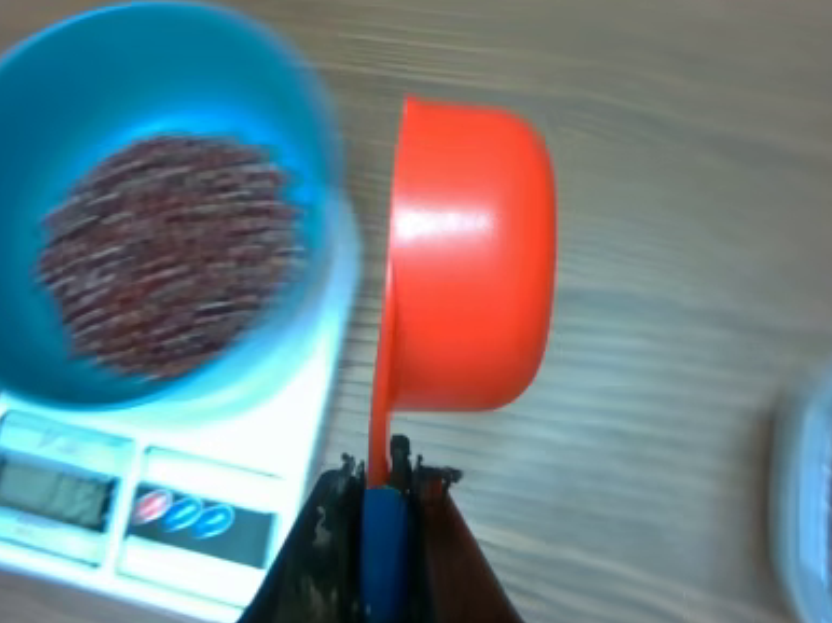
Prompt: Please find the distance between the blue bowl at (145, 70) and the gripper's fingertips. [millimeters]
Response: About 275 millimetres.

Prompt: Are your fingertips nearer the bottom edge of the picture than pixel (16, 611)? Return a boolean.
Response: False.

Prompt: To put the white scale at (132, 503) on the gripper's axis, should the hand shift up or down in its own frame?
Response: Down.

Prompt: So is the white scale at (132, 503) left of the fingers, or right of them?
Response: Left.

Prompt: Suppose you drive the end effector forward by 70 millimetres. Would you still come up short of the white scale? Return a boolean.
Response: True

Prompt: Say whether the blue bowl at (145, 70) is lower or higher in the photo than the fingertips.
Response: Higher.

